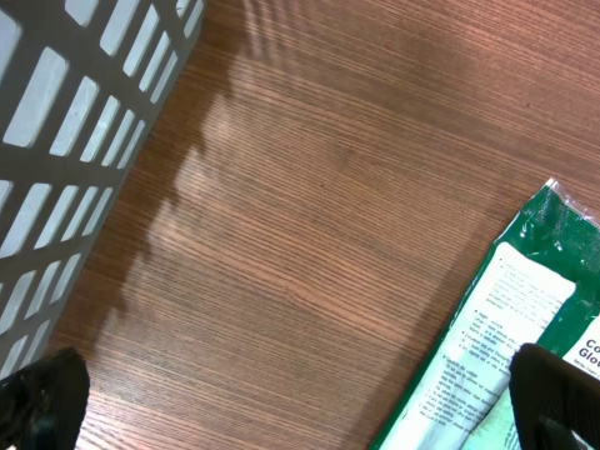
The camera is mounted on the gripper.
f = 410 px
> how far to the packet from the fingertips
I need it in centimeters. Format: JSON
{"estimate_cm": 22}
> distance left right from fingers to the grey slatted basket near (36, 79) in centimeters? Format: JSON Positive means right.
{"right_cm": -7}
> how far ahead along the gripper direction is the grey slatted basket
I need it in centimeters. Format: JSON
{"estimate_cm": 5}
